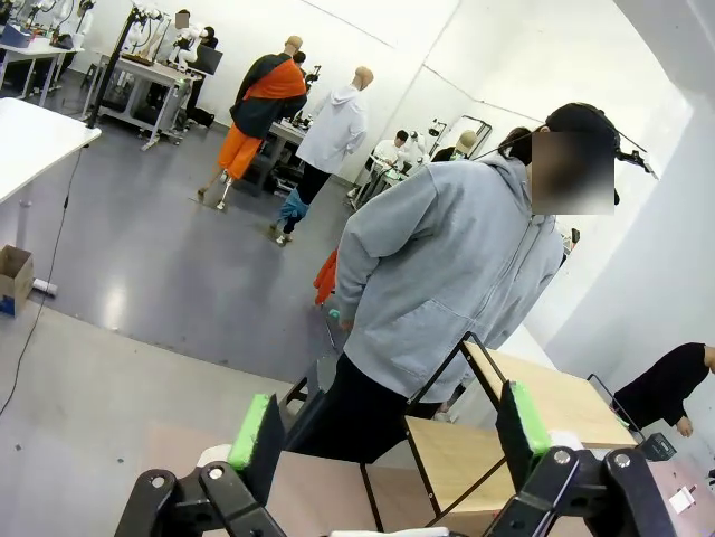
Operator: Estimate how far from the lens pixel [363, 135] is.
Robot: It's roughly 9.8 ft from the lens.
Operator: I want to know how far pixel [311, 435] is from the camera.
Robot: The depth is 3.4 ft.
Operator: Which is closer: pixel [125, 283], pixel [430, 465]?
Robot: Closer: pixel [430, 465]
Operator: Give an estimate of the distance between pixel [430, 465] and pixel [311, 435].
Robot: My estimate is 1.7 ft.
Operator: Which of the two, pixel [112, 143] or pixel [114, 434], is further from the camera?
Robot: Pixel [112, 143] is further.
